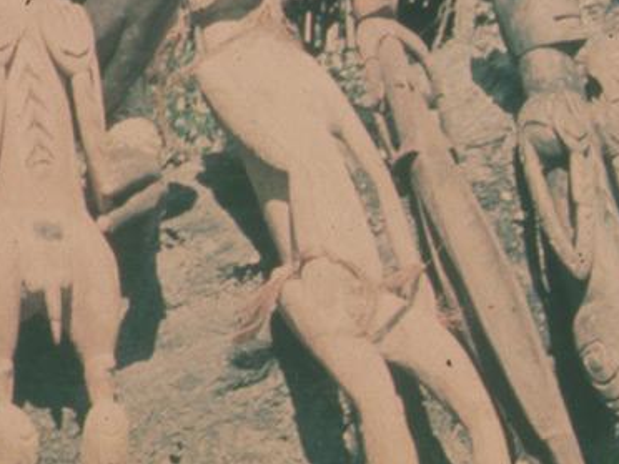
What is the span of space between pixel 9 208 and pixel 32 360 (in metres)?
0.33

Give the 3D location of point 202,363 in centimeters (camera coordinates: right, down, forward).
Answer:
(-19, 23, 307)

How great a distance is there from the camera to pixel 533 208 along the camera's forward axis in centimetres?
317

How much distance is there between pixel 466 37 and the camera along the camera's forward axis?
12.1 feet

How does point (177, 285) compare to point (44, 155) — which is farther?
point (177, 285)

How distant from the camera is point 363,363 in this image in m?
2.80

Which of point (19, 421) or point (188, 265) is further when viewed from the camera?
point (188, 265)

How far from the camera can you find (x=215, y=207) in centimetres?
344

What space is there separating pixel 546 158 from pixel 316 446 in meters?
0.66

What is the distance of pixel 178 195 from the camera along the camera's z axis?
11.3ft

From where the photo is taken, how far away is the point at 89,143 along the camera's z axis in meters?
2.81

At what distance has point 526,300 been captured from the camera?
321 centimetres

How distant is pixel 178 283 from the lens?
10.7 feet

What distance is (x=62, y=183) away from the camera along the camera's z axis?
9.02ft

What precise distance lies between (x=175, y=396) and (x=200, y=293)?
0.29 m

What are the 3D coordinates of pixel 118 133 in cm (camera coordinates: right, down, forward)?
(-33, -17, 293)

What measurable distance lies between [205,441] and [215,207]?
23.4 inches

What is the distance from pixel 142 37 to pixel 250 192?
1.45ft

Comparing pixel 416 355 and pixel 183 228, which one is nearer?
pixel 416 355

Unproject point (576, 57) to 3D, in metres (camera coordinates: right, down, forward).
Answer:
(0.50, -0.33, 3.25)

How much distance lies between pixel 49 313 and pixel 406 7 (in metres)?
7.23
